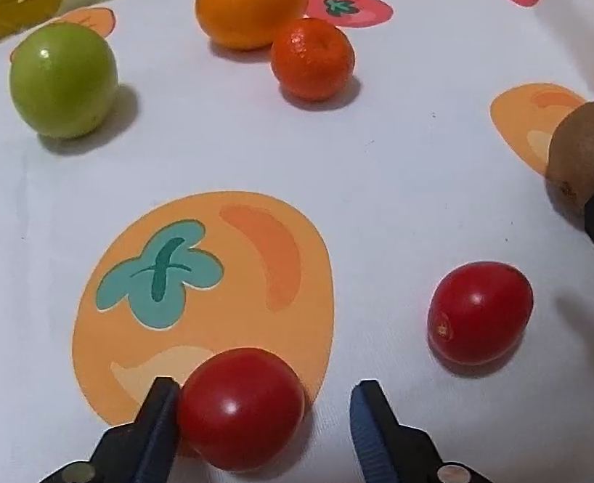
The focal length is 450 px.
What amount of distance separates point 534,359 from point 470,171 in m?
0.084

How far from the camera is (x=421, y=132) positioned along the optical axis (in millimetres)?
191

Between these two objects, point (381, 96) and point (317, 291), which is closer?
point (317, 291)

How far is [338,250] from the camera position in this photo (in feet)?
0.508

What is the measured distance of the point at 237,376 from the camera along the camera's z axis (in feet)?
0.342

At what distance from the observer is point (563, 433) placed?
4.51 inches

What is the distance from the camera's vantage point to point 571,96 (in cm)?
21.6

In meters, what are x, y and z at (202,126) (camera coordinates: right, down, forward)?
(-0.042, -0.052, 0.194)

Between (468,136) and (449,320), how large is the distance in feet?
0.355

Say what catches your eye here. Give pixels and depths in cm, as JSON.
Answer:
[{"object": "mandarin", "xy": [313, 59], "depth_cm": 18.3}, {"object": "green apple", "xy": [62, 80], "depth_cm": 16.3}, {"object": "red tomato", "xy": [240, 410], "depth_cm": 9.9}]

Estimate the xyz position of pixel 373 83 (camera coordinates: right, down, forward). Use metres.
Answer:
(0.039, -0.080, 0.213)

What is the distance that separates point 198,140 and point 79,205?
5.8 centimetres

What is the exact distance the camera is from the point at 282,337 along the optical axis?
0.136 m

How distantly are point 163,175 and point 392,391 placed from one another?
12.1 cm

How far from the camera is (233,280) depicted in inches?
5.83

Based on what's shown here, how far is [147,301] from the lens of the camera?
5.64 inches

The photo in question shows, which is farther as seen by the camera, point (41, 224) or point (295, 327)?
point (41, 224)

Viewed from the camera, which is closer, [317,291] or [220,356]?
[220,356]
